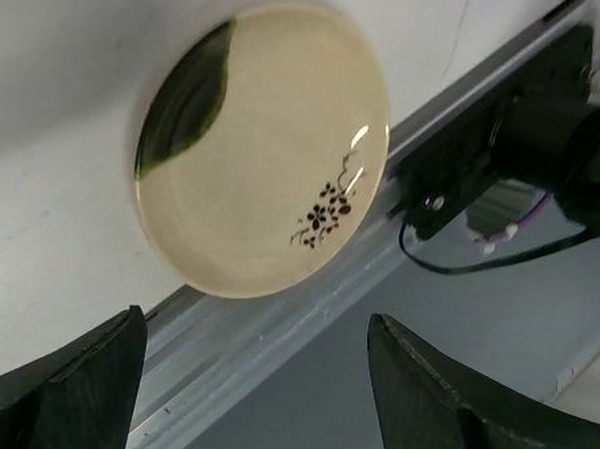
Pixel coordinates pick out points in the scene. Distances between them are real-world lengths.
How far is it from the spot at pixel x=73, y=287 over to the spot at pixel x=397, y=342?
0.182 meters
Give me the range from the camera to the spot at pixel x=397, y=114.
0.331 meters
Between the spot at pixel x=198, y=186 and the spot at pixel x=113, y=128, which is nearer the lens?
the spot at pixel x=113, y=128
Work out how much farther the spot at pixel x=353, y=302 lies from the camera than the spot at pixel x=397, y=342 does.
0.258 meters
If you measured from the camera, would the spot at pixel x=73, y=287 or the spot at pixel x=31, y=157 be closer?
the spot at pixel x=31, y=157
